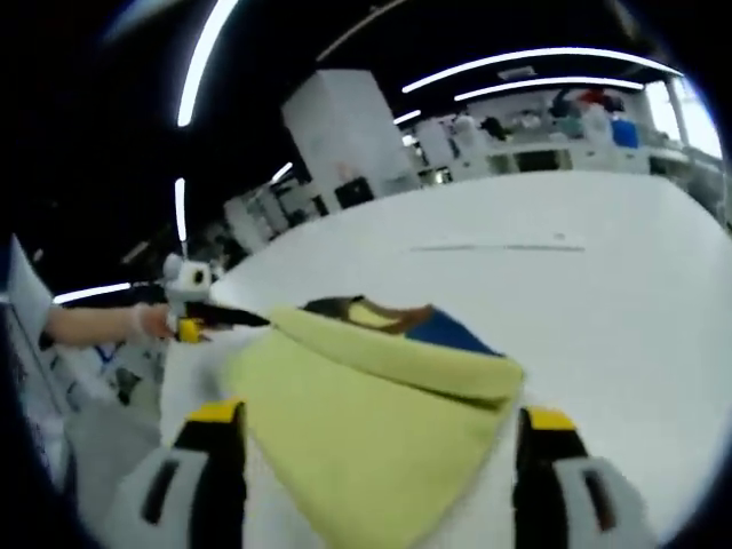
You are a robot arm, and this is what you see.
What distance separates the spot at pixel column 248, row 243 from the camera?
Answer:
5.405 m
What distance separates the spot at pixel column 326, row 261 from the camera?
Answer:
0.592 m
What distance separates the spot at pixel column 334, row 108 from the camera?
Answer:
2.169 m
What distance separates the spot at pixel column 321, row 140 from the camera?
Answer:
2.547 m
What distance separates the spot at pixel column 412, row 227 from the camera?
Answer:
0.557 m
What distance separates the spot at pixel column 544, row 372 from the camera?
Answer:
0.141 m
